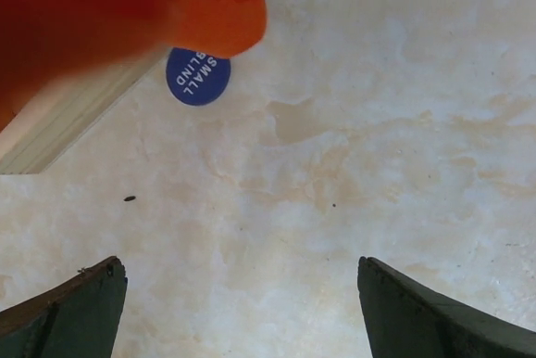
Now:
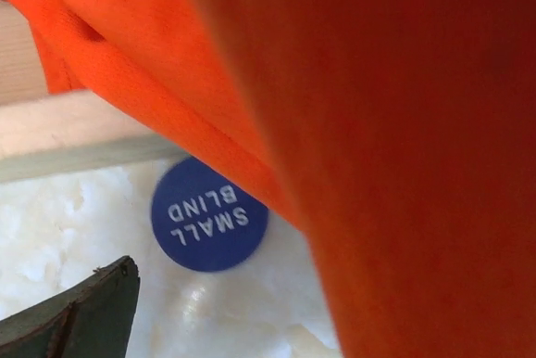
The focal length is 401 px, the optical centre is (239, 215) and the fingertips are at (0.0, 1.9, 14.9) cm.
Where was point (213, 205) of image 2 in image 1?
[196, 64]
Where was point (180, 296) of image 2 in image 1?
[205, 123]
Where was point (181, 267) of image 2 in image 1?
[197, 107]
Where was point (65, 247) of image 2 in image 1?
[140, 132]
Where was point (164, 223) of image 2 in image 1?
[178, 89]
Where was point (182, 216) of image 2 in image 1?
[184, 79]
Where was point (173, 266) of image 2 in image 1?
[193, 109]
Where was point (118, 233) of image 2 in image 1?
[160, 110]
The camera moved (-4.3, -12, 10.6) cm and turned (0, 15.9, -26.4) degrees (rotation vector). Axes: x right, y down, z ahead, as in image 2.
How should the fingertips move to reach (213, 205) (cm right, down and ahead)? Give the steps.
In image 1: (196, 64)
Lens distortion: small
Without the rotation = (196, 64) rotated by (0, -15.9, 26.4) degrees = (159, 28)
Parallax in y = 28 - 205 = -177 px
Pixels from centre = 28 - 215 = -187 px
Depth = (focal length · move down - pixels from centre · move ahead) / parallax = (401 · (-12) - (-187) · 10.6) / (-177) = (-4812 - (-1982.2)) / (-177) = -2829.8 / (-177) = 16.0 cm
Right of the camera = (x - centre x) · depth / focal length = (213 - 239) · 16.0 / 401 = -1.0 cm
Down from the camera = (y - centre y) · depth / focal length = (205 - 215) · 16.0 / 401 = -0.4 cm
Offset = (right, down, depth) - fingertips = (-1.0, -0.4, 16.0) - (0.0, 1.9, 14.9) = (-1.0, -2.3, 1.1) cm
Is that point where the fingertips would close? no
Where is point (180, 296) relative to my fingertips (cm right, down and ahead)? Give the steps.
In image 1: (205, 123)
Lens distortion: small
Without the rotation = (205, 123) rotated by (0, -15.9, 26.4) degrees = (140, 87)
Parallax in y = 87 - 296 = -209 px
Pixels from centre = 87 - 215 = -128 px
Depth = (focal length · move down - pixels from centre · move ahead) / parallax = (401 · (-12) - (-128) · 10.6) / (-209) = (-4812 - (-1356.8)) / (-209) = -3455.2 / (-209) = 16.5 cm
Right of the camera = (x - centre x) · depth / focal length = (180 - 239) · 16.5 / 401 = -2.4 cm
Down from the camera = (y - centre y) · depth / focal length = (296 - 215) · 16.5 / 401 = 3.3 cm
Offset = (right, down, depth) - fingertips = (-2.4, 3.3, 16.5) - (0.0, 1.9, 14.9) = (-2.4, 1.4, 1.6) cm
Is that point where the fingertips would close? no
